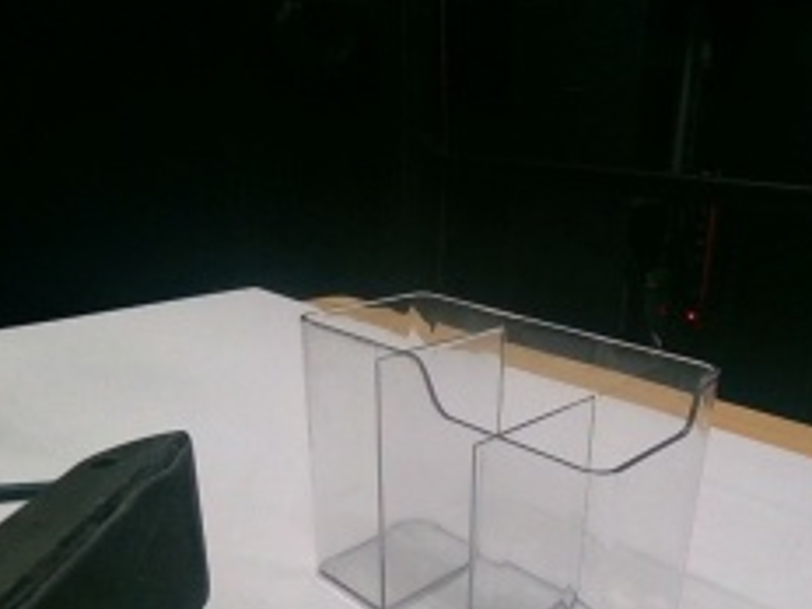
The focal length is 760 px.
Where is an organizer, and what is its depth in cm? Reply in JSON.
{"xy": [558, 558], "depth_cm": 20.2}
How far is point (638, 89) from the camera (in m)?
1.506
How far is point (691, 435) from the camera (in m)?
0.211
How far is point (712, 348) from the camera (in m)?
2.100
